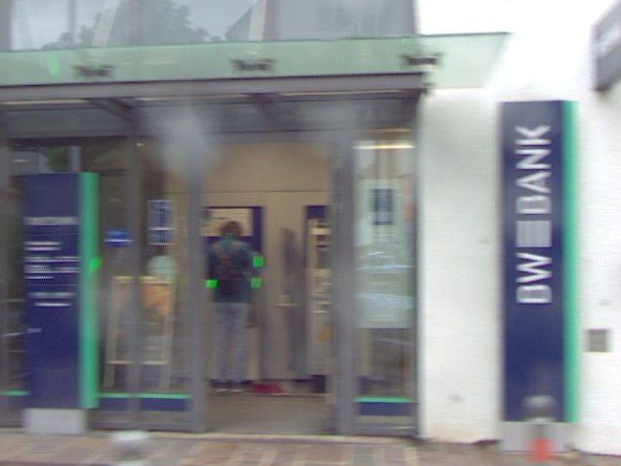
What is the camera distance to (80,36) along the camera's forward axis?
7.33m

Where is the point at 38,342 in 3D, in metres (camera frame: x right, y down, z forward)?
(-2.09, 0.81, 7.03)

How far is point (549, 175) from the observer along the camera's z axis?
272 inches

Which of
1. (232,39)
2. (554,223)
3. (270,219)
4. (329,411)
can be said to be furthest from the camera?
(270,219)

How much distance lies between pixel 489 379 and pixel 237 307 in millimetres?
3301

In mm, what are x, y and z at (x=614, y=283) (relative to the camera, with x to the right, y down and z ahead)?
(2178, 353, 7053)

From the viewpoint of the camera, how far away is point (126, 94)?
7.13 meters

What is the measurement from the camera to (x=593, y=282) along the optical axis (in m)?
7.06

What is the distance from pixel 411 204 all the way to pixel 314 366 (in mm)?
2974

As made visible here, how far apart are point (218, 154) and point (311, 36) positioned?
3.63 metres

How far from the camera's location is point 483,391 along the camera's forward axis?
7097mm

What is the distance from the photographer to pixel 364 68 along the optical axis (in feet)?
19.8

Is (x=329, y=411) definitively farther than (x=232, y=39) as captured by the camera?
Yes

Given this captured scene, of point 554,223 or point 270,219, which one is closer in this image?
point 554,223

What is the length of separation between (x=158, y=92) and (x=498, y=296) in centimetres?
291

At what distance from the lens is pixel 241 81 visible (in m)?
6.02

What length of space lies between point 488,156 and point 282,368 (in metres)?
3.77

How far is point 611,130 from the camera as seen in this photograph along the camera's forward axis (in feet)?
23.3

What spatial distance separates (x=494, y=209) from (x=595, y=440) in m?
1.77

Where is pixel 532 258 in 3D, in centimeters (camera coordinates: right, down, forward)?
(157, 18, 691)

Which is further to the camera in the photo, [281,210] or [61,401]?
[281,210]

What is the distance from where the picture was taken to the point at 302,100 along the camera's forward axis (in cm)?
731

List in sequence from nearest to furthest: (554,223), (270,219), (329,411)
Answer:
(554,223)
(329,411)
(270,219)
